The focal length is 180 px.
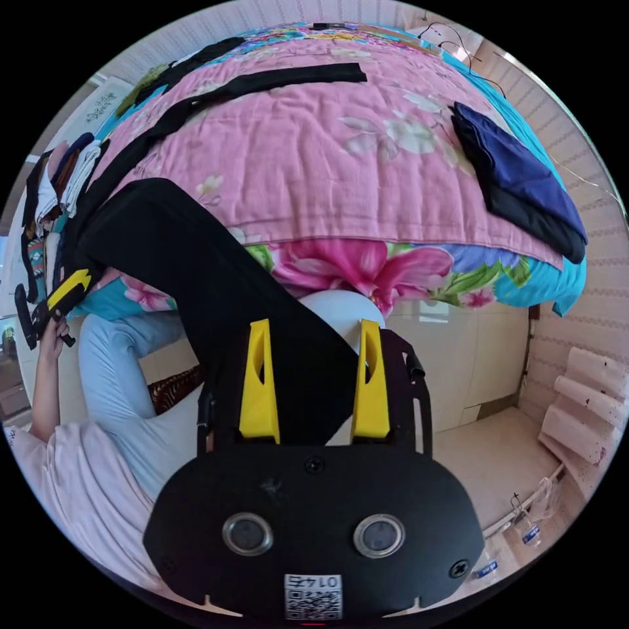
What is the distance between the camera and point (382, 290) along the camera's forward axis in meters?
0.241

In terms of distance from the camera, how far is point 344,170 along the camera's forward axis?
17.7 centimetres

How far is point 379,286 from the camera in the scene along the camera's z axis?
23.8 centimetres

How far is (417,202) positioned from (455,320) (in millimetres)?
857

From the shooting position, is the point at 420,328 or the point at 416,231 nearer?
the point at 416,231

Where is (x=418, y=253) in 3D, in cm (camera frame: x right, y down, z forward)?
(12.8, -8.3, 20.1)

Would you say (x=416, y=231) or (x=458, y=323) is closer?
(x=416, y=231)

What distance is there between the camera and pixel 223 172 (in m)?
0.168

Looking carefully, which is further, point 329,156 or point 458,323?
point 458,323

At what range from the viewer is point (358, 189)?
18.1 cm

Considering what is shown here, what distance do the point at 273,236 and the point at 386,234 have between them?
13.4cm

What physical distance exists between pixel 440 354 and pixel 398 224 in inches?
34.87

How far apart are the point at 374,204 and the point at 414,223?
0.054 metres

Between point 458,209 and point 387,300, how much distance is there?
0.546 feet

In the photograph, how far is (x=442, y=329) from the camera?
80.0cm

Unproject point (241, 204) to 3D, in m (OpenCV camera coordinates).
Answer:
(-0.091, -0.141, 0.187)

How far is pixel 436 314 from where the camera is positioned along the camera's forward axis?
790 millimetres

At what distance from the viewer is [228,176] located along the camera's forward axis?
0.173 meters

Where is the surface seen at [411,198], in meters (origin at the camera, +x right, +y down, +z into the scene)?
(0.116, -0.148, 0.178)

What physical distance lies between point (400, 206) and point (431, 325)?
2.601ft

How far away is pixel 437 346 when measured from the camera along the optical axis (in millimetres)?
816

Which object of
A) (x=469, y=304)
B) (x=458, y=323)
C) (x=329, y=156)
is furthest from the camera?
(x=458, y=323)

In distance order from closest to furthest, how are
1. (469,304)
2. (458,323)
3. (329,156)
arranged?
(329,156)
(469,304)
(458,323)
